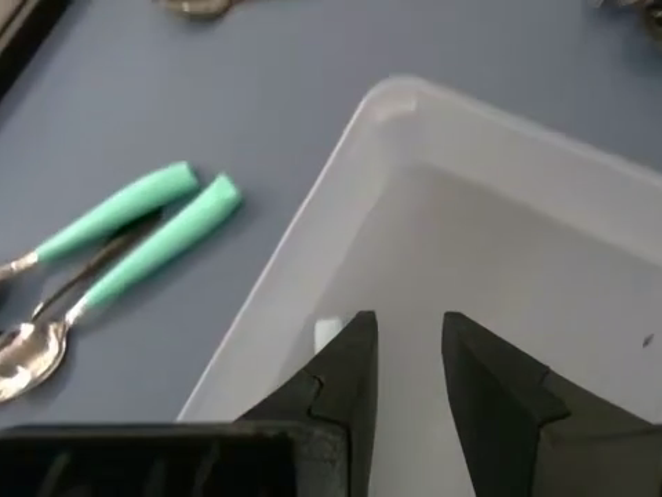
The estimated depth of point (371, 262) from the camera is 24 cm.
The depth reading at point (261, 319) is 25 cm.
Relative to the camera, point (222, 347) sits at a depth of 25 cm.
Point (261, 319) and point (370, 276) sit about 7 cm from each other.
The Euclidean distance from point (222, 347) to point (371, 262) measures 10 cm.
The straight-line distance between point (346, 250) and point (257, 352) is 7 cm.
